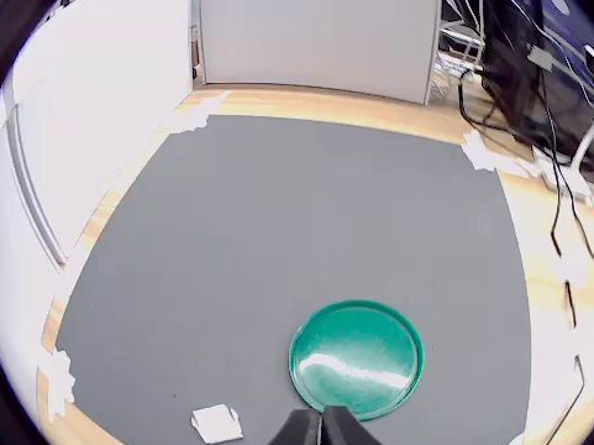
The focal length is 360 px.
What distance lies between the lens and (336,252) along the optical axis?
26.4 cm

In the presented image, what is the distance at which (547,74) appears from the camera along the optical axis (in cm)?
28.4

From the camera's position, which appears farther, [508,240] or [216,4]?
[216,4]

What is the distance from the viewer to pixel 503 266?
9.72 inches

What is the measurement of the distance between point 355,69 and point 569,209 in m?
0.345

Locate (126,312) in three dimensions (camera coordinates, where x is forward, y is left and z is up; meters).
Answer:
(0.228, 0.134, -0.069)

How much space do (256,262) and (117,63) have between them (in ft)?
0.875

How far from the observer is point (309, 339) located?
214 mm

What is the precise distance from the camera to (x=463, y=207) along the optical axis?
0.295 metres

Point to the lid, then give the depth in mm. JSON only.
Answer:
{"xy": [358, 360], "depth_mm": 203}

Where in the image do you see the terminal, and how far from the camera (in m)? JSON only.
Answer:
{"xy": [216, 425], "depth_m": 0.165}

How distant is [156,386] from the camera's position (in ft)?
0.620

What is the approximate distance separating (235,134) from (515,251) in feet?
1.043

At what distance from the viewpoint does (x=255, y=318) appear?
0.229 m

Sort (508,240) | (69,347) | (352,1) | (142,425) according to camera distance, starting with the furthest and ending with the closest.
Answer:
(352,1) > (508,240) > (69,347) > (142,425)

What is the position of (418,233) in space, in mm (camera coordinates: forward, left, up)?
(275, -98, -9)

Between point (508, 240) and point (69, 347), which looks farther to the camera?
point (508, 240)

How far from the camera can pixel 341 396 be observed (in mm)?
187

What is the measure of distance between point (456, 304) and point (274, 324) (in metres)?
0.131
